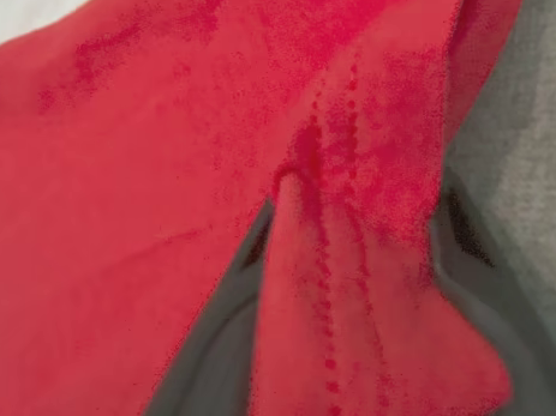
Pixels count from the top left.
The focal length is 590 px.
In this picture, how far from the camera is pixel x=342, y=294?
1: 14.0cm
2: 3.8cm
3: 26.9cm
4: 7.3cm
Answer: 4
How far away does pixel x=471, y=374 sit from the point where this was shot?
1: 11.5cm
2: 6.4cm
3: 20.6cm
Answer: 2
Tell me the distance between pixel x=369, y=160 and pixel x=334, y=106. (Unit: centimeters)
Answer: 0.9cm
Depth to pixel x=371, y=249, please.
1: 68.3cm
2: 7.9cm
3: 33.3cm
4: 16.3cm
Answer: 2
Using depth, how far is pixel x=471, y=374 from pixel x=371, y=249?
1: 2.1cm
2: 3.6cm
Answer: 1
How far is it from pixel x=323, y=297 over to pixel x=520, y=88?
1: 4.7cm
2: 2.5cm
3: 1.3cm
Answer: 1
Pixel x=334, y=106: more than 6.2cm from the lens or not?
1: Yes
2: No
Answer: 1
